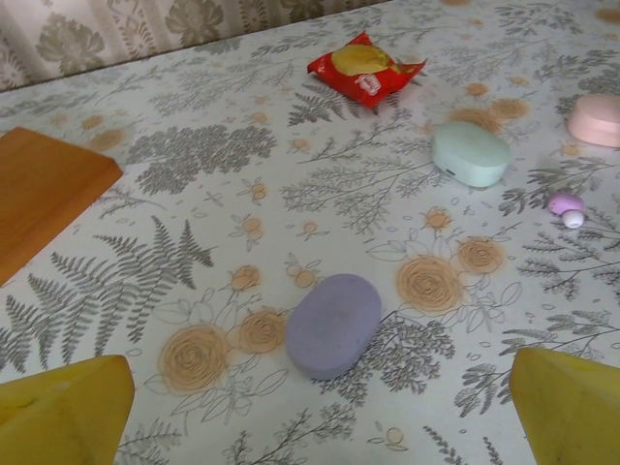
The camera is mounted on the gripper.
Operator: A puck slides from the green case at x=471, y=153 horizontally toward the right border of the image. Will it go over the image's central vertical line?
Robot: No
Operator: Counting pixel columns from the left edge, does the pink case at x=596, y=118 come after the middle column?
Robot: Yes
